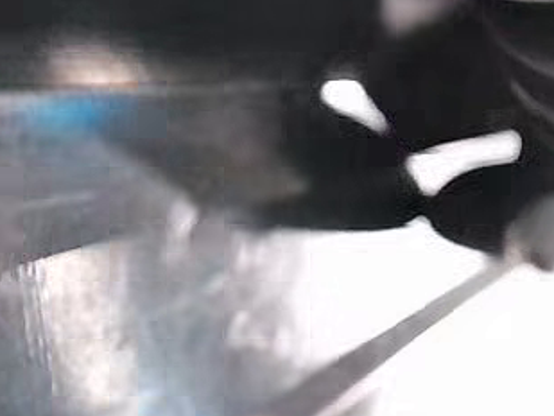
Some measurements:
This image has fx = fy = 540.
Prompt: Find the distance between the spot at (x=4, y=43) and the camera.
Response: 9.4 centimetres

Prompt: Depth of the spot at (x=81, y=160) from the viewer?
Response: 10.4 centimetres

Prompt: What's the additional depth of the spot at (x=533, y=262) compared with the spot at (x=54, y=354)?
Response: 5.1 centimetres

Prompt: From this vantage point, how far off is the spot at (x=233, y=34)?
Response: 11.8 centimetres

